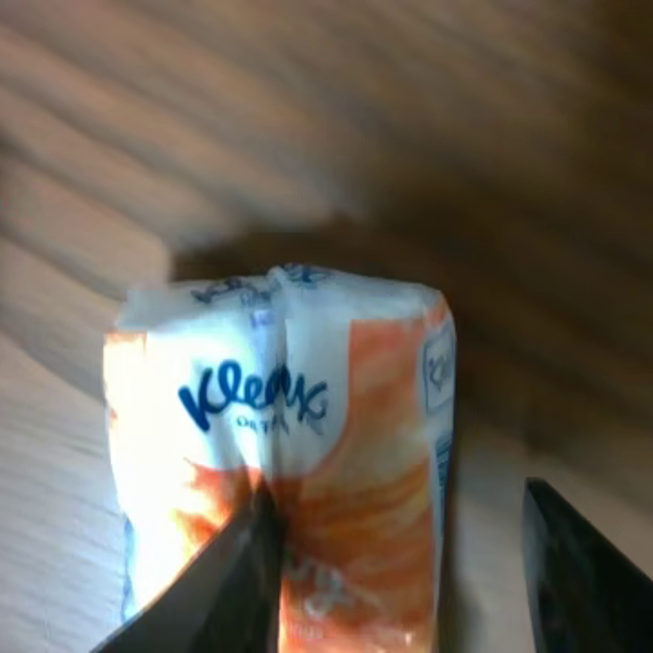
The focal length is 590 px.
Operator: Where does the orange-and-white packet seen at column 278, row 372 sit relative to the end effector, in its frame, along all three axes? (in m)
Robot: 0.015 m left, then 0.032 m up, then 0.002 m back.
